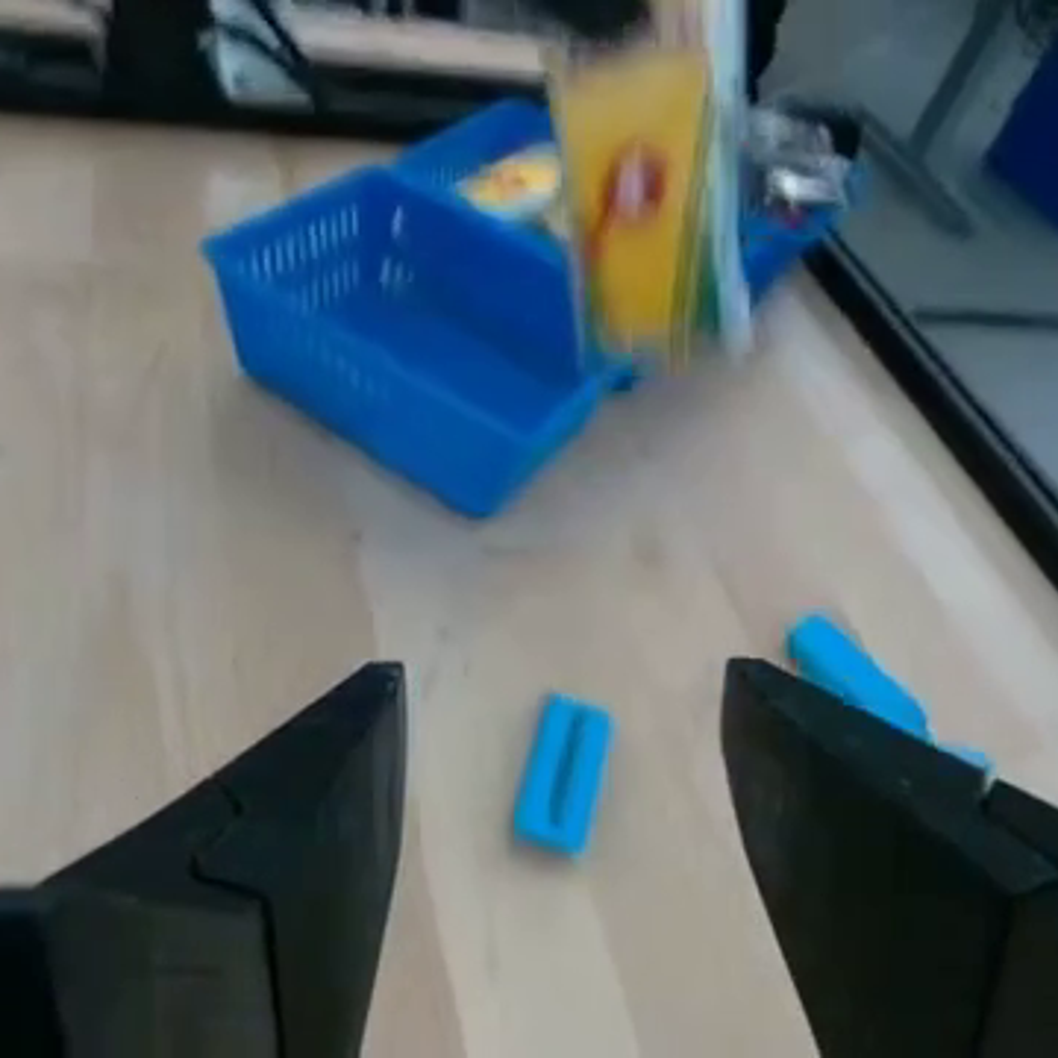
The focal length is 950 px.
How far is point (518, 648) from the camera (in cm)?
33.2
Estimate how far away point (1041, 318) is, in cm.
246.1
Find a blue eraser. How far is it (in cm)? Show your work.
Position in the image: (562, 780)
Edges: (526, 765), (600, 784)
Span in the image = √((600 - 526)² + (784 - 765)²) = 76 px
Real span ≈ 2.4 cm
Depth = focal length · real span / span in the image = 950 · 2.4 / 76 = 30.0 cm
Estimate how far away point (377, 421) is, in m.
0.361
